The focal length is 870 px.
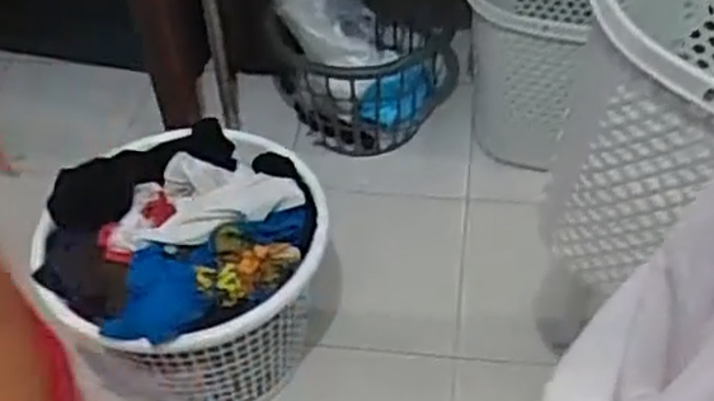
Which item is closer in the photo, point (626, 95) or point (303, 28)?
point (626, 95)

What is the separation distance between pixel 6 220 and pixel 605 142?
1389 millimetres

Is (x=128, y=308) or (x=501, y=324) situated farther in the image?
(x=501, y=324)

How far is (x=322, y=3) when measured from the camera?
1.662 m

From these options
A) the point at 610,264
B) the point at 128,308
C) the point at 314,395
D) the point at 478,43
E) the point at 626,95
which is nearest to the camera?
the point at 626,95

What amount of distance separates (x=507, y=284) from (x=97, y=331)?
0.768 meters

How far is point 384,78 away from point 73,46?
0.804 metres

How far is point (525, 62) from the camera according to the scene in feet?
5.338

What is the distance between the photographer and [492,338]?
5.123 feet

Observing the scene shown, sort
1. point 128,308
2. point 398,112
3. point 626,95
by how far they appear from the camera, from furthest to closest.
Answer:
point 398,112 → point 128,308 → point 626,95

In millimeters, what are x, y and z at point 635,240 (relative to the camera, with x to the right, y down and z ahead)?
(314, 45, 973)

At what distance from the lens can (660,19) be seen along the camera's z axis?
104.4cm

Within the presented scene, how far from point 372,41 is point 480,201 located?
0.411 m

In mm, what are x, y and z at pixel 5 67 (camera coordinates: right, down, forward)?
(-800, -302, 1999)

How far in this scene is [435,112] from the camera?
196.3 centimetres

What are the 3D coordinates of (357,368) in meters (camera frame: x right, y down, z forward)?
(0.001, 0.293, 1.509)

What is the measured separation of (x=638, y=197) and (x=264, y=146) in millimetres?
717

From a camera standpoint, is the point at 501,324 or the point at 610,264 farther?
the point at 501,324

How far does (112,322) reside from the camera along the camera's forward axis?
119.2cm

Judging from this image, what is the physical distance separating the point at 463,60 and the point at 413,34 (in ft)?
0.431

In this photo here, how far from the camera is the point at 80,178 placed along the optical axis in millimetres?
1284

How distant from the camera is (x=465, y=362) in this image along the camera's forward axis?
1535 mm

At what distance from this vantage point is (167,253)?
1236mm
